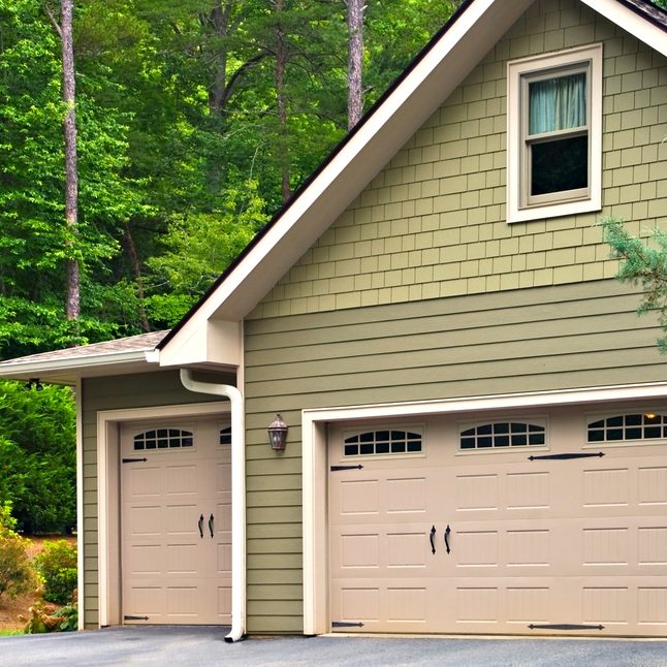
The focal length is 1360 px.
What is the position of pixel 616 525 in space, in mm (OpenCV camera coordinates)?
(2459, 1662, 11828)

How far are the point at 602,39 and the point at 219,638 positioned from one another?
6881 millimetres

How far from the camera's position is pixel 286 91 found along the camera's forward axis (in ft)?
111

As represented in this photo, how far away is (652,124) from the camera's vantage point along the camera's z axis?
38.4 feet

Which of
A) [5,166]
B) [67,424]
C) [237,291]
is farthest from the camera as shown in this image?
[5,166]

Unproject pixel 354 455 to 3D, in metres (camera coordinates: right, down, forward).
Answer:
(0.21, 1.21, 13.47)

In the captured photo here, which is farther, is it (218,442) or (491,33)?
(218,442)

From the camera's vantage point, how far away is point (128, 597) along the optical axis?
15.6 meters

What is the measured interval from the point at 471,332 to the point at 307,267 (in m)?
1.97

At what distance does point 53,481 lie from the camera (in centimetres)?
2247

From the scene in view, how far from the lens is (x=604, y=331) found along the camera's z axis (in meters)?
11.8

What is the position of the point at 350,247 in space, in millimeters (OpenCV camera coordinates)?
(167, -845, 13367)

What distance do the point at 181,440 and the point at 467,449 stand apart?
3888 mm

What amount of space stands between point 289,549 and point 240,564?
56 centimetres

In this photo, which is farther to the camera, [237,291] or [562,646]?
[237,291]

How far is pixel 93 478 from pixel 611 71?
7.59 meters

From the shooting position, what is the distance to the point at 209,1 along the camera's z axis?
119 ft

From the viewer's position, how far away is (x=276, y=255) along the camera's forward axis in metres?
13.4

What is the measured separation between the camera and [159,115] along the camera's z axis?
1490 inches

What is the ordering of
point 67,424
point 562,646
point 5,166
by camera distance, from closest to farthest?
point 562,646 < point 67,424 < point 5,166

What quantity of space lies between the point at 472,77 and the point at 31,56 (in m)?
21.1

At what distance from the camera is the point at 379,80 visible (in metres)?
33.1

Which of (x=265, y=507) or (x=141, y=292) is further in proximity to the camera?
(x=141, y=292)
